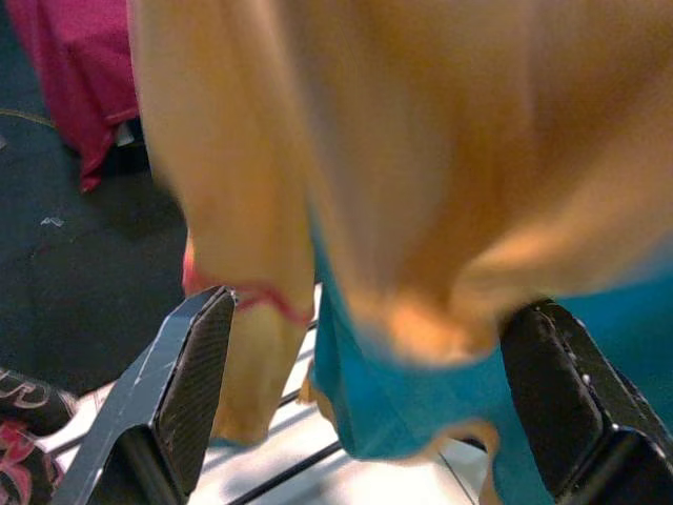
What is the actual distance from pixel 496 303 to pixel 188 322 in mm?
64

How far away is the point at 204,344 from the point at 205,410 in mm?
13

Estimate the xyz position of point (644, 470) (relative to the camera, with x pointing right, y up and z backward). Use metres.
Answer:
(0.048, -0.034, -0.066)

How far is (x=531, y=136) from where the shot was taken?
0.261ft

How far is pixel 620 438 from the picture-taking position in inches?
2.54

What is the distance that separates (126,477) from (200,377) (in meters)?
0.021

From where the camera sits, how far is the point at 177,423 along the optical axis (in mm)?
71

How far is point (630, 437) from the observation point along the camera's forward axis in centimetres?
6.4

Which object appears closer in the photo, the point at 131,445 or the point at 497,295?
the point at 131,445

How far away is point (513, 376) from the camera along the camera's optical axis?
92 mm

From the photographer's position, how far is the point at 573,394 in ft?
0.242

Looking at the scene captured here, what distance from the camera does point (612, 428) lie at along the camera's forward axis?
64 millimetres

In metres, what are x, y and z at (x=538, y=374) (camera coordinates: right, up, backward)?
(0.040, -0.024, -0.084)

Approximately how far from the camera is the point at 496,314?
92 millimetres

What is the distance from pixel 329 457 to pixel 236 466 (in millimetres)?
173

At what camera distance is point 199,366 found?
81mm

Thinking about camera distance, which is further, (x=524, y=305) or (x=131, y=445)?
(x=524, y=305)

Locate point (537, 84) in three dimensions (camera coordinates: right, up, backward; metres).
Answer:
(0.036, 0.030, -0.076)

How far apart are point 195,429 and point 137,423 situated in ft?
0.052

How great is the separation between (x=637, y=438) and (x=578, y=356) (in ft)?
0.053
